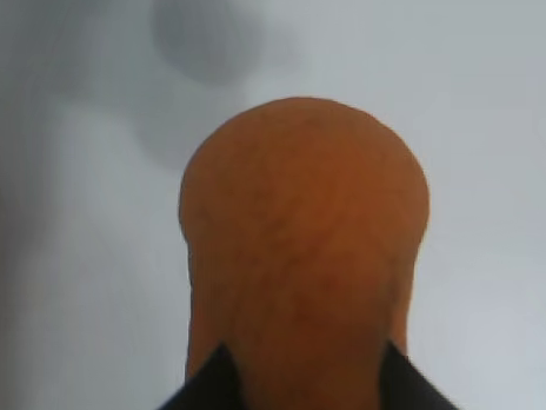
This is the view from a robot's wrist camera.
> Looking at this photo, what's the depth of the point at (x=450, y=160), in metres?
That's 0.315 m.
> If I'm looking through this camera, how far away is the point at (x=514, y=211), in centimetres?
The camera is 31.1 cm from the point at (x=514, y=211).
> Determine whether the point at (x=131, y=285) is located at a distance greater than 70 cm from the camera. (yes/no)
no
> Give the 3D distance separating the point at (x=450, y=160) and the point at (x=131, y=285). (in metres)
0.184 m or so.
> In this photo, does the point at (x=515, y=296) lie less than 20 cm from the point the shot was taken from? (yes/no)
no
